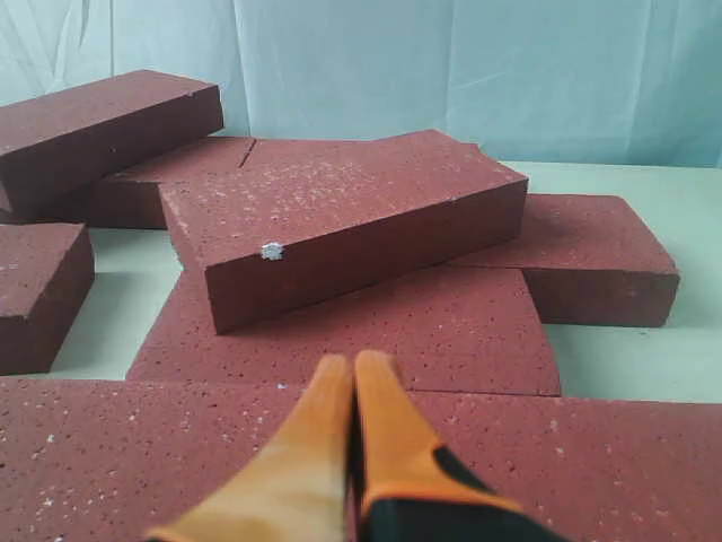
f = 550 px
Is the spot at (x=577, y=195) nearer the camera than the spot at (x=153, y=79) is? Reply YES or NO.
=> YES
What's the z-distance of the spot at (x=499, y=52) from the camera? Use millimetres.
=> The spot at (x=499, y=52) sits about 600 mm away.
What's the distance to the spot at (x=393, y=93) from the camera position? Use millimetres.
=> Depth: 637 mm.
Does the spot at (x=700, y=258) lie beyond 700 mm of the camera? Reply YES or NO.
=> NO
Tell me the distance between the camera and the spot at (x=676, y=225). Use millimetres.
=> 532 mm, roughly.
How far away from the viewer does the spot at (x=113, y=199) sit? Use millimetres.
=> 517 mm or so.
